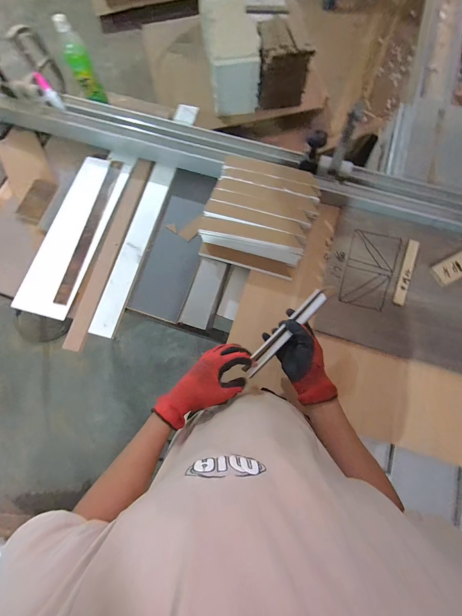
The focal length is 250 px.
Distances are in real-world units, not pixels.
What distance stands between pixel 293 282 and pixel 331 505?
1.654ft

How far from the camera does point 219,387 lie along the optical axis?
1.396 ft

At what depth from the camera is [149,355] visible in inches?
55.83

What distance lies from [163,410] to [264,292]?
38.2 cm

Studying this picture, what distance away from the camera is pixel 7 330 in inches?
59.17

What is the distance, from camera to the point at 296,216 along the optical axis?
1.985 feet

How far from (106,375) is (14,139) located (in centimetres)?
110.5

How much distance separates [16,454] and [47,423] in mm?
208

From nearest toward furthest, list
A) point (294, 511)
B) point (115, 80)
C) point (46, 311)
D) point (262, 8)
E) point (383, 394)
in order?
point (294, 511)
point (383, 394)
point (46, 311)
point (262, 8)
point (115, 80)

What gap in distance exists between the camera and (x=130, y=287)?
2.281ft

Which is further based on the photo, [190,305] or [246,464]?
[190,305]

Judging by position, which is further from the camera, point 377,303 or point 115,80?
point 115,80

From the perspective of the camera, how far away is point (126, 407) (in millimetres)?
1397

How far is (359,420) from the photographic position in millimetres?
577

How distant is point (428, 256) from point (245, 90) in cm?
166.5

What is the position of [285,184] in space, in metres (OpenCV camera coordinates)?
(0.138, -0.306, 0.642)

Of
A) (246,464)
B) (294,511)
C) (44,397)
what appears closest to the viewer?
(294,511)

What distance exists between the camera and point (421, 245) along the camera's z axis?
63.5 cm

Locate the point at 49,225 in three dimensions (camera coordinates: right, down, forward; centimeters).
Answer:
(-51.4, -23.3, 73.3)

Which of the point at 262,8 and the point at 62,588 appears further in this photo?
the point at 262,8

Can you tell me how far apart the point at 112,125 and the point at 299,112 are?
1.482 m

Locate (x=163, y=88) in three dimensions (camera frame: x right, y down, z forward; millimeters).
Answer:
(-508, -1653, 1976)

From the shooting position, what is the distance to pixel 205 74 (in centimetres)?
203.8
